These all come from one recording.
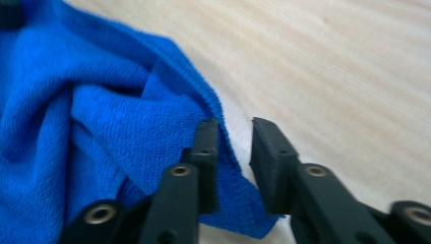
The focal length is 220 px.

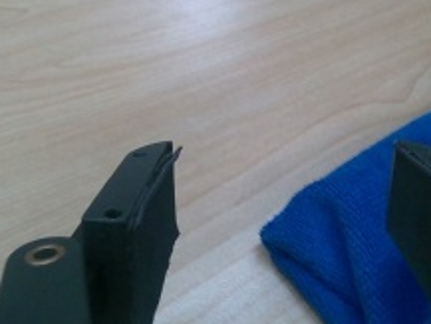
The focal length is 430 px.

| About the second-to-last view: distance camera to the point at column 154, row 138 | 10.3 cm |
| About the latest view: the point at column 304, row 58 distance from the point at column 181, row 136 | 8.5 cm |
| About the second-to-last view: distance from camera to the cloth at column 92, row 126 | 11.0 cm |
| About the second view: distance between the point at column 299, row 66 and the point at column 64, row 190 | 13.2 cm |
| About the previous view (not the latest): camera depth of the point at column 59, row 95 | 13.0 cm |
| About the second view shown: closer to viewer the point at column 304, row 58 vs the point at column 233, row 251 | the point at column 233, row 251 |
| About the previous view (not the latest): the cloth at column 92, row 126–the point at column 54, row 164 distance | 2.8 cm |
